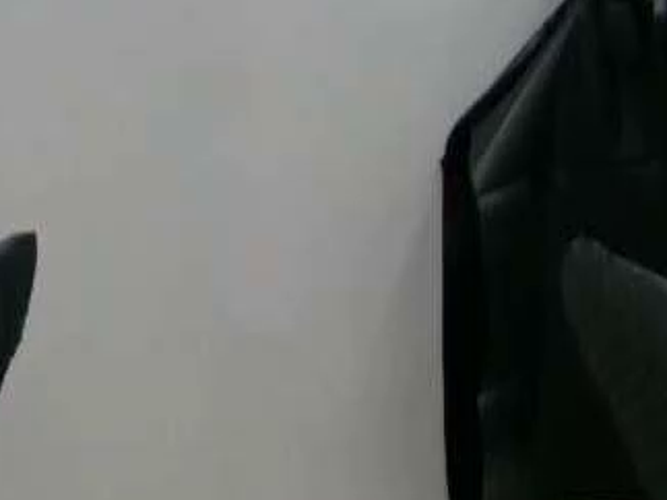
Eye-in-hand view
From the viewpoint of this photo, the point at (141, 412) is sixty centimetres away.
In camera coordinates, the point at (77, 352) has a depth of fifty-nine centimetres.
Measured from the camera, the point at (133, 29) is fifty-six centimetres away.
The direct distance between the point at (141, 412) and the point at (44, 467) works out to ten centimetres.
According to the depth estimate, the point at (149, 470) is sixty-one centimetres from the camera.
